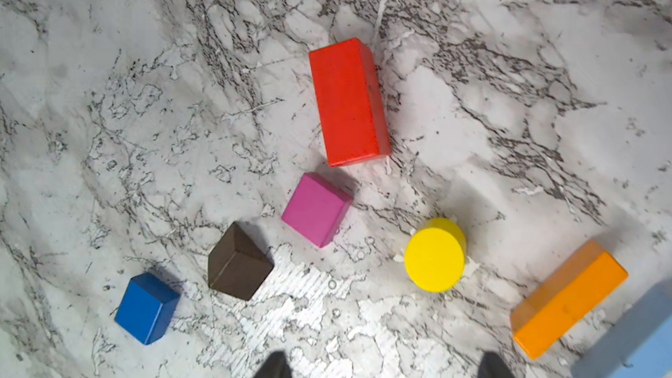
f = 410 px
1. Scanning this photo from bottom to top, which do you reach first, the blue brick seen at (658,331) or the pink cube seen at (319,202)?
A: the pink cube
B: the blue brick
B
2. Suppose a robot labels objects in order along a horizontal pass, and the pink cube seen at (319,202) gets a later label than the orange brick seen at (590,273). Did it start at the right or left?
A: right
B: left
A
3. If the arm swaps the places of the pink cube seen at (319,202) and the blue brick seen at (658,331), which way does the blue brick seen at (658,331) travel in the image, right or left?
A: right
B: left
B
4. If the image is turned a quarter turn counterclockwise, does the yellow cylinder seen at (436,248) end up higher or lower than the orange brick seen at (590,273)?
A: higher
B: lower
B
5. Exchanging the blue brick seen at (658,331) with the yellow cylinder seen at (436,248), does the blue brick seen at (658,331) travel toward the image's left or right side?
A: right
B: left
B
